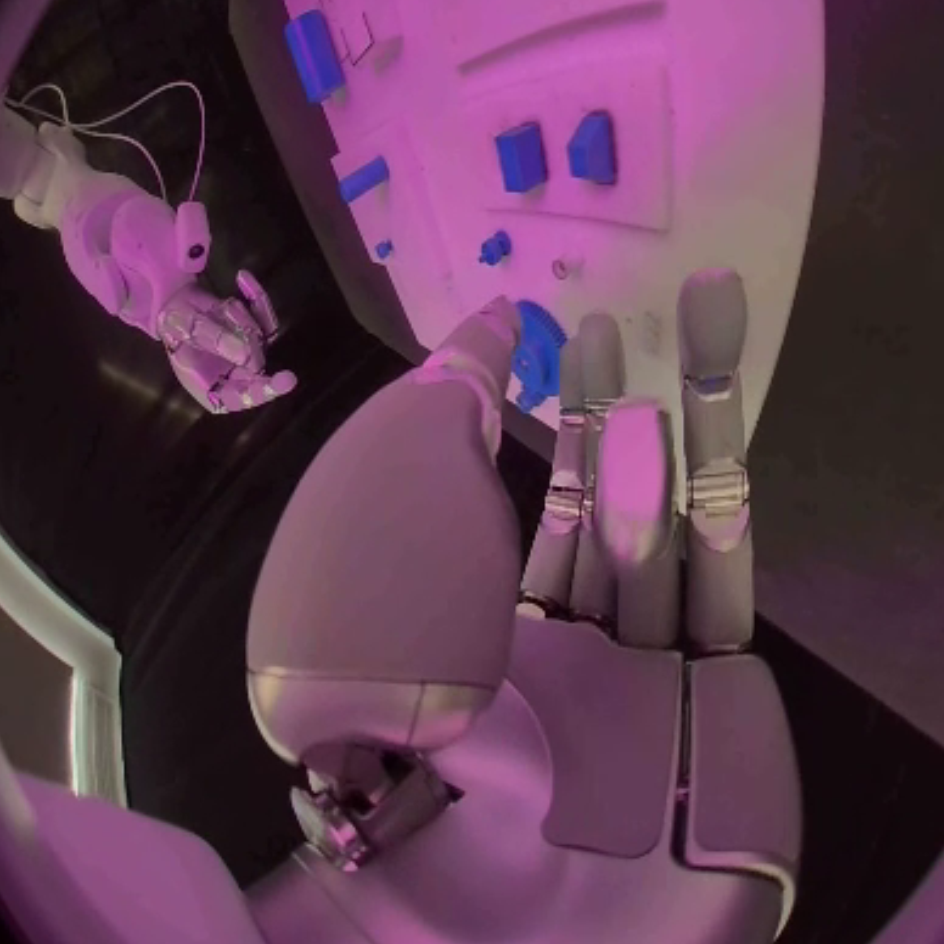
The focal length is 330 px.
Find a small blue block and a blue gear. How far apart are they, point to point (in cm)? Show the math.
Small blue block: at (519, 149), depth: about 12.0 cm
Blue gear: at (536, 361), depth: about 21.6 cm
Offset across the image: about 6.0 cm
Depth offset = 21.6 - 12.0 = 9.6 cm
Total distance = sqrt(offset across the image^2 + depth offset^2) = sqrt(6.0^2 + 9.6^2) = 11.3 cm
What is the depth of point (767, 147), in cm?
7.1
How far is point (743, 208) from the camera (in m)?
0.09
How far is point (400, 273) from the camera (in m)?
0.34
